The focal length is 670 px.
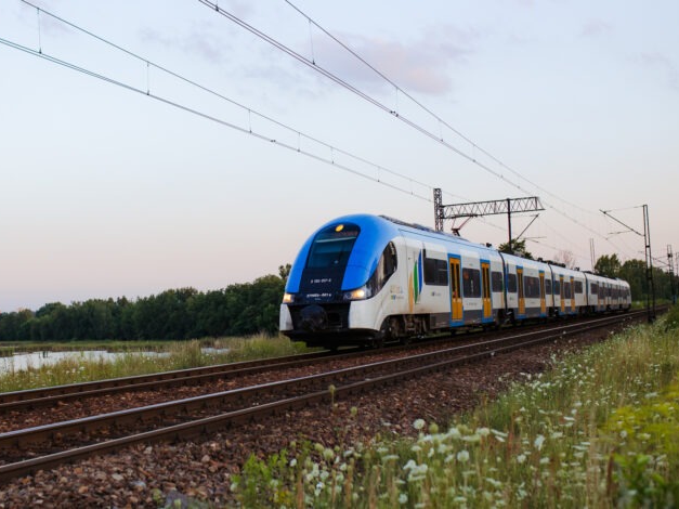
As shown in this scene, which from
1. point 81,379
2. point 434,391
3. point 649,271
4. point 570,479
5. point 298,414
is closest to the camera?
point 570,479

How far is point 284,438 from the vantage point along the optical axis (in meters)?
7.53

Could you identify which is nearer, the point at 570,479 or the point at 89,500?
the point at 570,479

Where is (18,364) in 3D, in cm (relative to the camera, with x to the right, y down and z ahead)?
(-722, 248, 1483)

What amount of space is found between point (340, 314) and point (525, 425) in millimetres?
9833

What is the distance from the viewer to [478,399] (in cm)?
1095

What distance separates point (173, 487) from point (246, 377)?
301 inches

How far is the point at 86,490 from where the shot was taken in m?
5.48

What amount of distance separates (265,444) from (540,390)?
4163 millimetres

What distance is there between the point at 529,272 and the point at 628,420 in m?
30.8

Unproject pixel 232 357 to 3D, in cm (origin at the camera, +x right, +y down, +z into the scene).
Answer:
(-314, 304, 1949)

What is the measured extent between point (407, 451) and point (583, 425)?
1.64 meters

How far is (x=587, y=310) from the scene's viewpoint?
52.4 m

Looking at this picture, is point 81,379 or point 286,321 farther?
point 286,321

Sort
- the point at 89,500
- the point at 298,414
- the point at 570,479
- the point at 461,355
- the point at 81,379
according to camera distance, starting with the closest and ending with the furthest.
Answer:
the point at 570,479, the point at 89,500, the point at 298,414, the point at 81,379, the point at 461,355

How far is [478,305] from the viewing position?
997 inches

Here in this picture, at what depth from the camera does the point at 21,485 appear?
5.53 m

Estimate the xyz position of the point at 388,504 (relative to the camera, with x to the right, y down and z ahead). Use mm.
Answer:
(314, 1614, 4328)

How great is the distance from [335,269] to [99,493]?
40.0ft

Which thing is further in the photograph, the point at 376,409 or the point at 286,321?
the point at 286,321

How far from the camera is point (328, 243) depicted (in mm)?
18234

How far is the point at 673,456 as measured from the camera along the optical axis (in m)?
3.93

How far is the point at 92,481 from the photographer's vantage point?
225 inches
